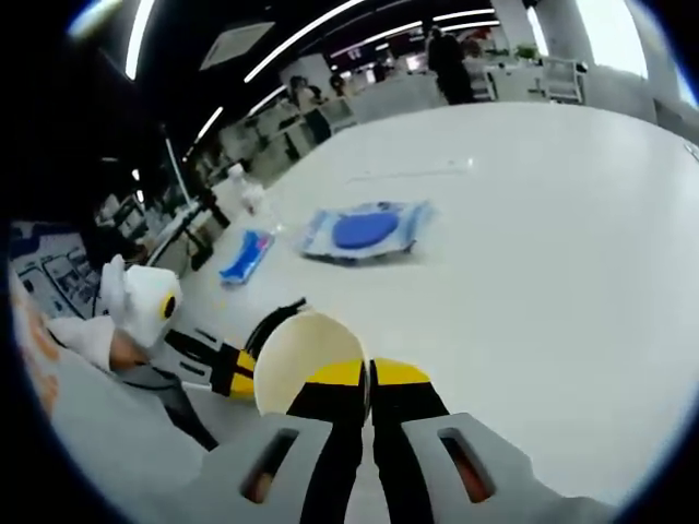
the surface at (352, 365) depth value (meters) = 0.10
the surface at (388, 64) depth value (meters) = 2.53
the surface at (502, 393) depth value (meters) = 0.13
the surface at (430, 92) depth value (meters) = 0.84
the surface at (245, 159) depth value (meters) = 4.30
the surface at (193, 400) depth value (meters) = 0.24
